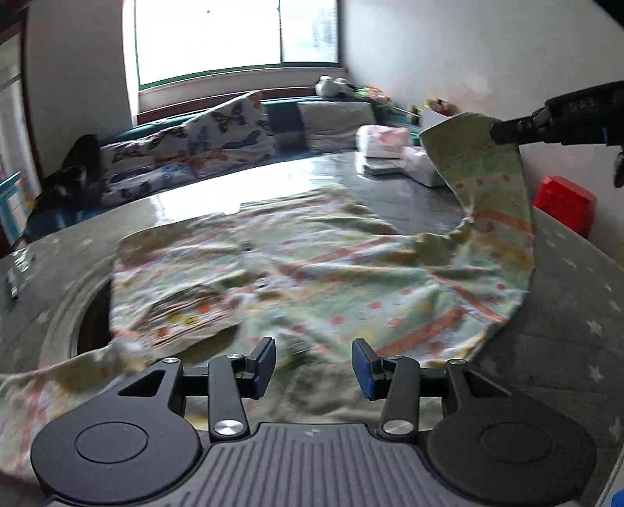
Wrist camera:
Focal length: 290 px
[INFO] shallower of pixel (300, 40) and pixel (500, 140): Pixel (500, 140)
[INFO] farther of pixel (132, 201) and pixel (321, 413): Pixel (132, 201)
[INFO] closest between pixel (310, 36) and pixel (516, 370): Pixel (516, 370)
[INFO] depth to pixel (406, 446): 5.3 cm
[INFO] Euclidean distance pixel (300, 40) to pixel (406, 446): 326.0 cm
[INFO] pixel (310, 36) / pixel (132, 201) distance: 243.3 cm
